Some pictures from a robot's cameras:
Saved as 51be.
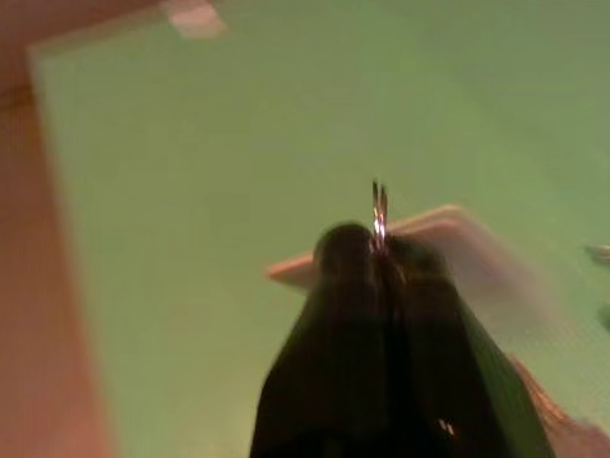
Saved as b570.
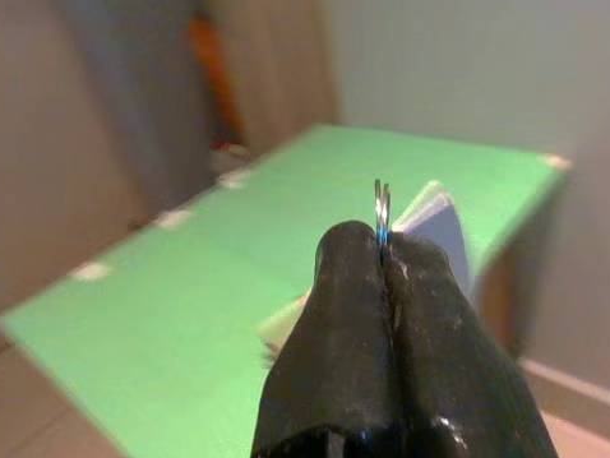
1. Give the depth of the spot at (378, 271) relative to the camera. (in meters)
Approximately 0.080m
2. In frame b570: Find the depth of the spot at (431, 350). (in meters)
Approximately 0.062m
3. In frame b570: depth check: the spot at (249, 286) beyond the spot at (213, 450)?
Yep
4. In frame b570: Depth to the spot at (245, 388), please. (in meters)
Approximately 0.454m
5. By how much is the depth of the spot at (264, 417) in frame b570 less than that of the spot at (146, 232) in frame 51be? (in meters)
0.203m
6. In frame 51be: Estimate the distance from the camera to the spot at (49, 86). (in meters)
Approximately 0.359m
